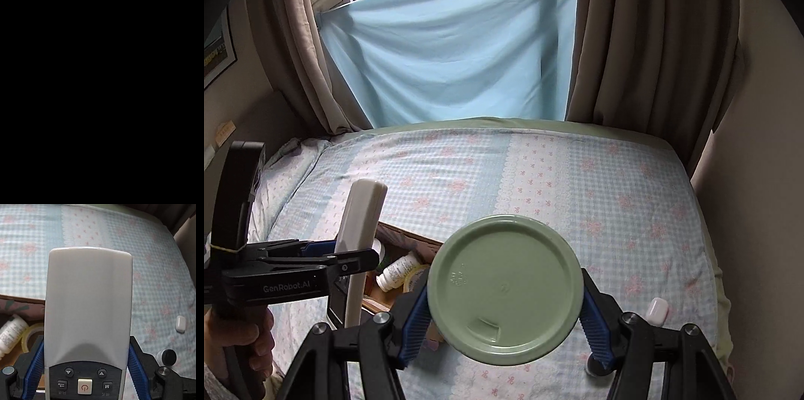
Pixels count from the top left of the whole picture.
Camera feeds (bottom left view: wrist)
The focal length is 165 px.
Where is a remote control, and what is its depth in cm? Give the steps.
Pixel: (87, 304)
Endpoints: (44, 342), (128, 346)
Size in pixels = sqrt((128 - 44)^2 + (346 - 342)^2) = 84 px
Actual size ≈ 5.6 cm
Depth = focal length * actual size / size in pixels = 165 * 5.6 / 84 = 11.0 cm
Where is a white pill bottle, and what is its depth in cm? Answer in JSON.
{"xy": [7, 335], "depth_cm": 31.3}
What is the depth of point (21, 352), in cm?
34.7
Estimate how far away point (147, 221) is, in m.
0.723
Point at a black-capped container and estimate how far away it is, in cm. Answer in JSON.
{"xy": [168, 356], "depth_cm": 41.6}
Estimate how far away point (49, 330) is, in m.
0.105
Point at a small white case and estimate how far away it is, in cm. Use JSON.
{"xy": [180, 324], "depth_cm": 51.0}
